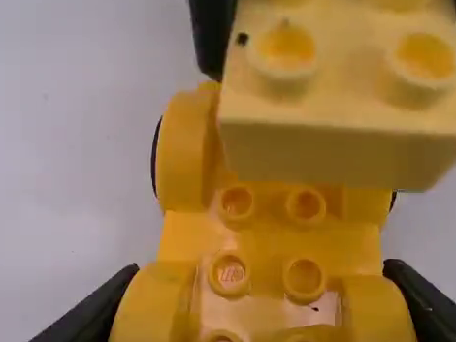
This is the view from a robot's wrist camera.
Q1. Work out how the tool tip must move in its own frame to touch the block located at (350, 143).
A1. Right: 0.012 m, then up: 0.050 m, then back: 0.023 m.

